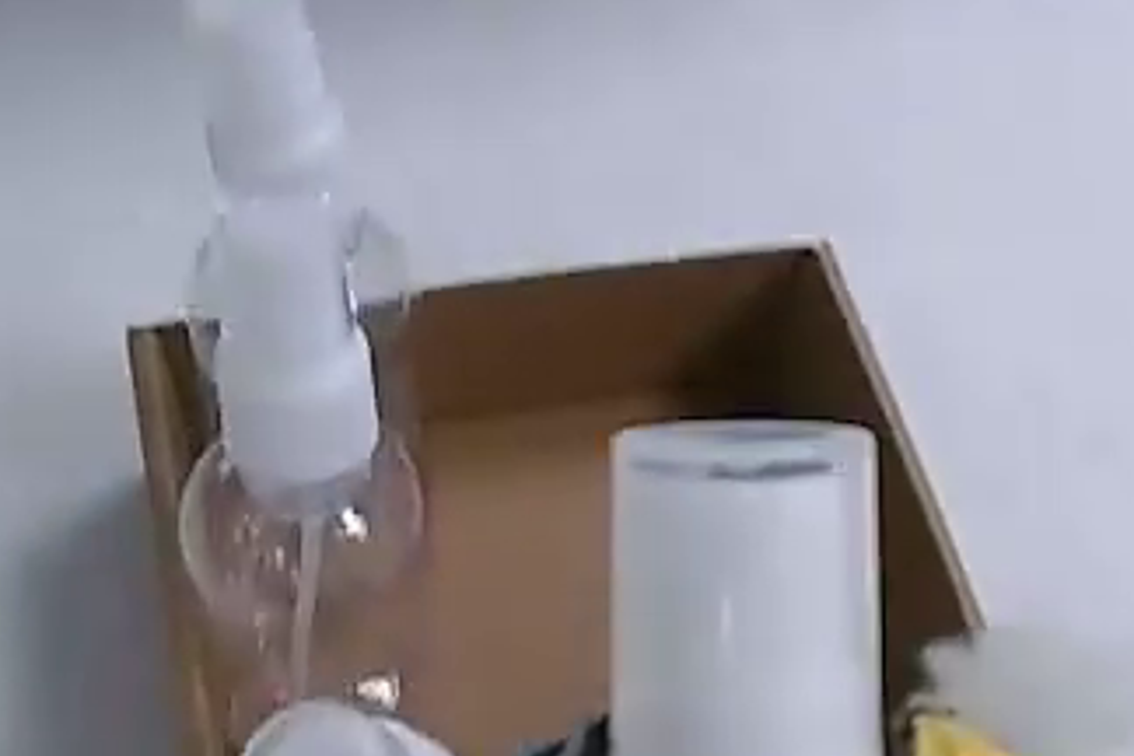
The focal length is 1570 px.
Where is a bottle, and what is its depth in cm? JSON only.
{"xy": [295, 512], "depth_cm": 23.7}
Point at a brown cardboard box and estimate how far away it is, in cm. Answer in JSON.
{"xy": [523, 372], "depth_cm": 35.8}
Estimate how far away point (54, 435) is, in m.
0.349
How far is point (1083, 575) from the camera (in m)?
0.392
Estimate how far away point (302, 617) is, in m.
0.252
